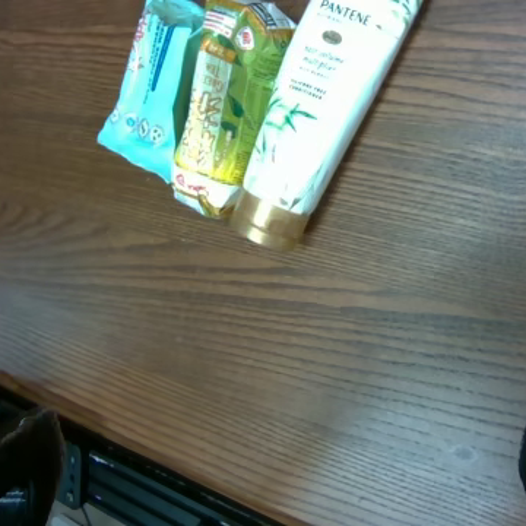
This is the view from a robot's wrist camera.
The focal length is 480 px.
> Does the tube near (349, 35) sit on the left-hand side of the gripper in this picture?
no
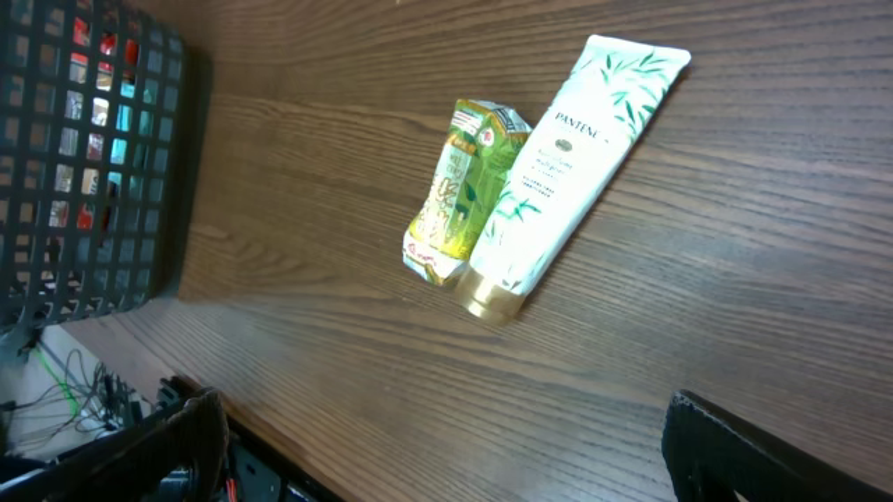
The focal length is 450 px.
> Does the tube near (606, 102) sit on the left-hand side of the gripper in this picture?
no
